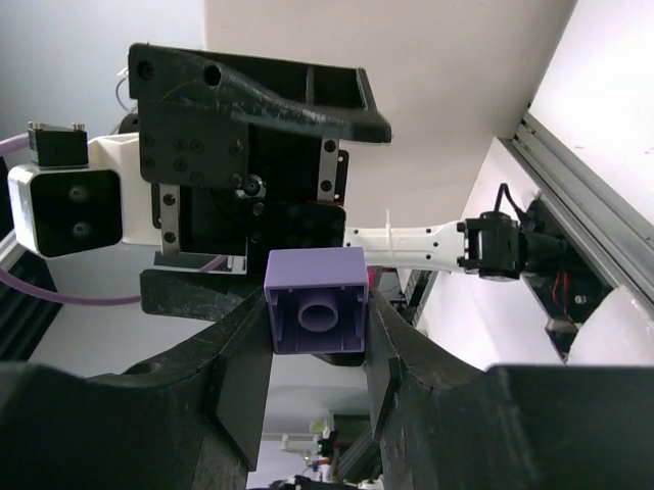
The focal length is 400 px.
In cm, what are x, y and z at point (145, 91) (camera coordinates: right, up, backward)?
(-8.0, 6.3, -16.6)

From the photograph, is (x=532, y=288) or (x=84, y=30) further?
(x=84, y=30)

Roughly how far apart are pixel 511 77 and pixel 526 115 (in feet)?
0.236

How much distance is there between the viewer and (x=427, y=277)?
1075mm

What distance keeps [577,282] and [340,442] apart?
2.587 metres

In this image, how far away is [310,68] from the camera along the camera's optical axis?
0.175 meters

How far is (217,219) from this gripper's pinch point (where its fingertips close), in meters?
0.091

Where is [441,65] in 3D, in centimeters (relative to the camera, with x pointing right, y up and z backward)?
(18.0, 29.9, -67.5)

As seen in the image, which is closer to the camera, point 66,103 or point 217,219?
point 217,219

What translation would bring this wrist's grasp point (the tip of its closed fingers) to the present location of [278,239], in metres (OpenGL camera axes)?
(-0.024, 0.020, -0.057)

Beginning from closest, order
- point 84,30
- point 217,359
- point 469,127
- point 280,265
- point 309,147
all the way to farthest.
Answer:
1. point 217,359
2. point 280,265
3. point 309,147
4. point 469,127
5. point 84,30

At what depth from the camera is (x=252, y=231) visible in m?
0.205

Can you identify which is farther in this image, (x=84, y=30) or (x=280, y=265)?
(x=84, y=30)

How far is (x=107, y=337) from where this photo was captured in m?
3.106

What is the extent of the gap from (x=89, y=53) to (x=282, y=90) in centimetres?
234.5

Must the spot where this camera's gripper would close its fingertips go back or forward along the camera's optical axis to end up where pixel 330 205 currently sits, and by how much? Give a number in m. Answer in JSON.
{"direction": "forward", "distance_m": 0.053}

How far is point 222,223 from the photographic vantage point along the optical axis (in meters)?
0.214

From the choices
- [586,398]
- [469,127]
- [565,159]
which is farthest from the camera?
[469,127]

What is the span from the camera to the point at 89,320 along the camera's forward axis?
318.5cm

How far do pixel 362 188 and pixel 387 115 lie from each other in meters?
0.159

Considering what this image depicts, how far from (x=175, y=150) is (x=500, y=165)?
0.670 metres

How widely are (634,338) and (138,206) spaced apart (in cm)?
49.2

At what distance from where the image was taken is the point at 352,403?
295.1 centimetres

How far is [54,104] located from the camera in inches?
84.45

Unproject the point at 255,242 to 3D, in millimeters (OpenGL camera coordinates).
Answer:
(-41, 0, -206)

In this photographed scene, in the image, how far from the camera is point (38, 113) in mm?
2174

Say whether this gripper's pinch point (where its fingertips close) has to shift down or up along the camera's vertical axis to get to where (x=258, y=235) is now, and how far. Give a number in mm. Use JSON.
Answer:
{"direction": "up", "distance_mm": 23}
